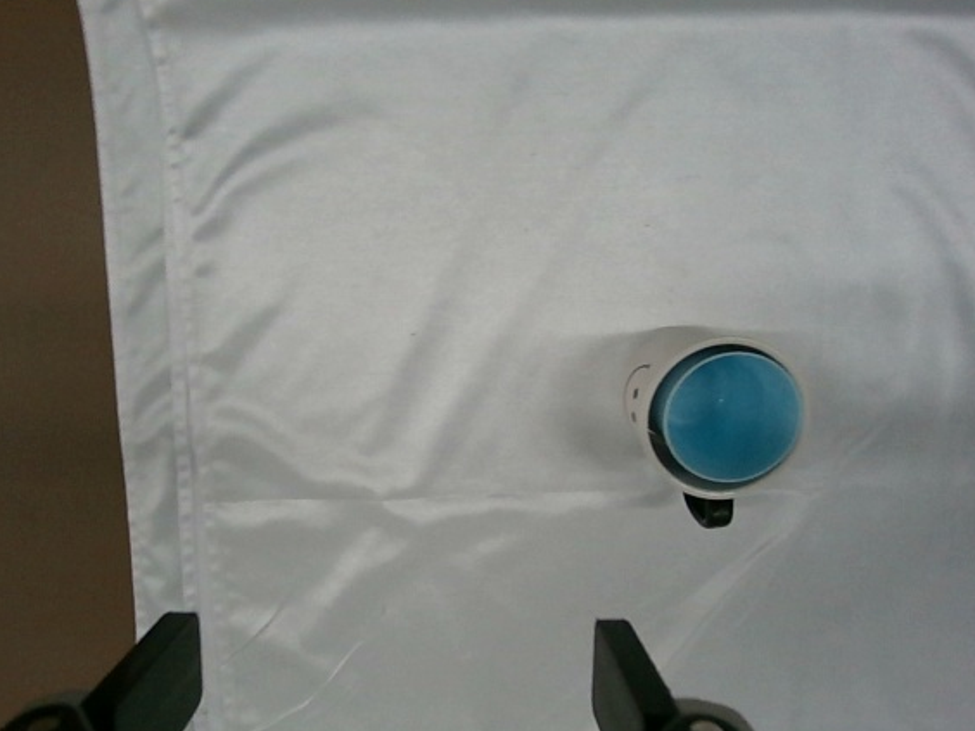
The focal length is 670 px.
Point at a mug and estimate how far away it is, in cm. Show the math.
Location: (714, 401)
Edges: (655, 462), (770, 347)
Apparent size = sqrt((770 - 655)^2 + (462 - 347)^2) = 163 px
Actual size: about 8.9 cm
Distance = focal length * actual size / apparent size = 670 * 8.9 / 163 = 36.6 cm
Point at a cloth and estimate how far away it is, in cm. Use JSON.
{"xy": [407, 203], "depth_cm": 44.4}
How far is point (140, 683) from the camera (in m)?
0.121
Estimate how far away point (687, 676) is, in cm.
50.6
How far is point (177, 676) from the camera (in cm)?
13.8
